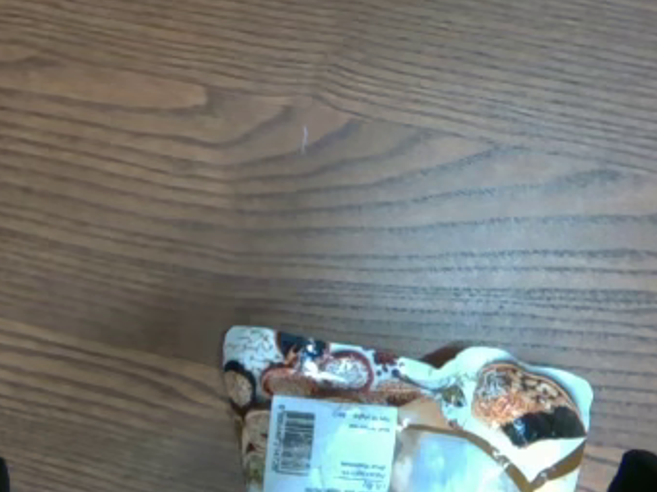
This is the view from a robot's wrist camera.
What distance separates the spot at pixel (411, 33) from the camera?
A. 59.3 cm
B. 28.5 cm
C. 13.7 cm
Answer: B. 28.5 cm
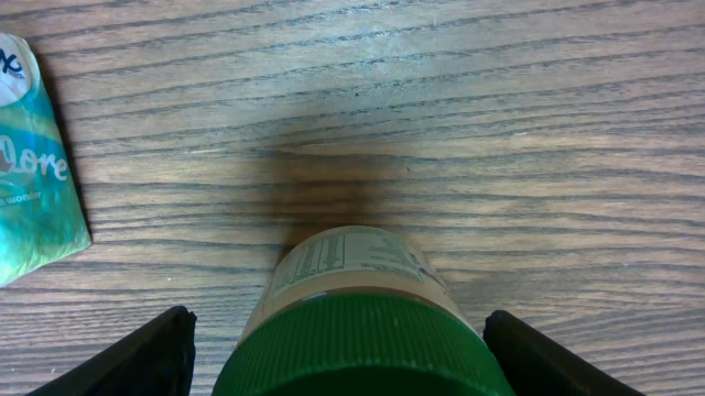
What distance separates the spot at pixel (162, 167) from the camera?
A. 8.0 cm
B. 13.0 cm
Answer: B. 13.0 cm
